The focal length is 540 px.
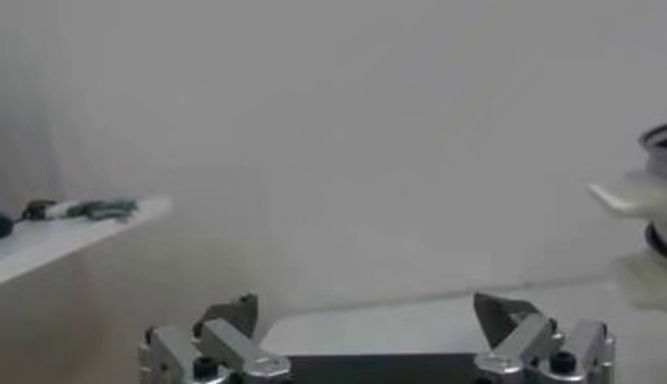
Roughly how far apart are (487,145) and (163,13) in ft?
1.645

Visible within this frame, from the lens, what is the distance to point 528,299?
69.8 cm

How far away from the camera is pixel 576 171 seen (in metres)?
0.702

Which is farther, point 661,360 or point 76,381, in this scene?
point 76,381

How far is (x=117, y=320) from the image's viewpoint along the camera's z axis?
2.856ft

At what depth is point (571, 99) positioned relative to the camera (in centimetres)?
68.9

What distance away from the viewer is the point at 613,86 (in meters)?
0.675

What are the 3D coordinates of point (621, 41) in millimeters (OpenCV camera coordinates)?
(362, -188, 663)

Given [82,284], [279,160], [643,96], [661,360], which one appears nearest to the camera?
[661,360]

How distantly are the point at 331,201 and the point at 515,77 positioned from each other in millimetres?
300

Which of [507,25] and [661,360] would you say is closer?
[661,360]

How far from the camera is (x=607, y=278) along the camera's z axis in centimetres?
70.8

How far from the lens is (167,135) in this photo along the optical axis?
809mm

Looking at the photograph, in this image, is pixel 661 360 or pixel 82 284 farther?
pixel 82 284

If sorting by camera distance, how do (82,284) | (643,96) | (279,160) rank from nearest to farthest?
1. (643,96)
2. (279,160)
3. (82,284)

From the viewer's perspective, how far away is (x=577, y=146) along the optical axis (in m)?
0.696

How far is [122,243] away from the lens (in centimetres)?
84.8

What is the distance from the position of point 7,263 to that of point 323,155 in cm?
42.7

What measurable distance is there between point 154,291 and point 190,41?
38.7cm

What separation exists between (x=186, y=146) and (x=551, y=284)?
55.5 centimetres

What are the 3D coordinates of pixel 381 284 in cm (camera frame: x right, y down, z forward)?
(6.8, 13.2, 77.8)

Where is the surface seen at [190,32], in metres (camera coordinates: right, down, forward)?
(-0.207, -0.232, 0.778)

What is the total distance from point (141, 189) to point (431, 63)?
472 millimetres
